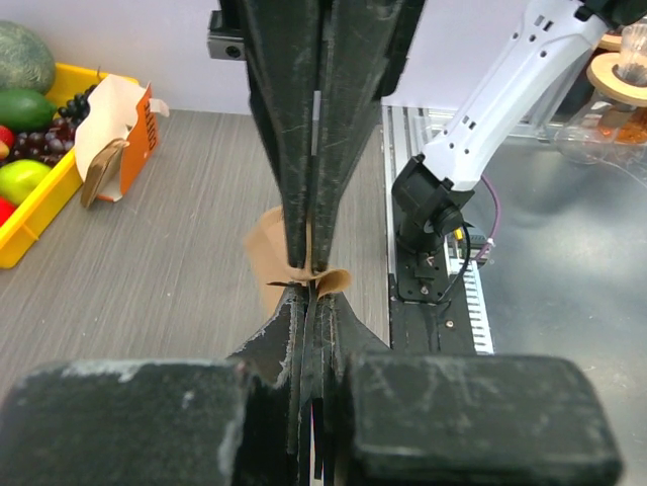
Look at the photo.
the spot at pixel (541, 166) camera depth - 68.9 cm
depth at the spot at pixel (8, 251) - 50.9 cm
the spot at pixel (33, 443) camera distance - 2.9 cm
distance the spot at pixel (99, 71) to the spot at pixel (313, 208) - 73.7 cm
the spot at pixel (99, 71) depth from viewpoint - 67.8 cm
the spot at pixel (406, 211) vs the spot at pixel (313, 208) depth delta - 36.6 cm
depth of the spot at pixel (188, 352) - 47.6 cm
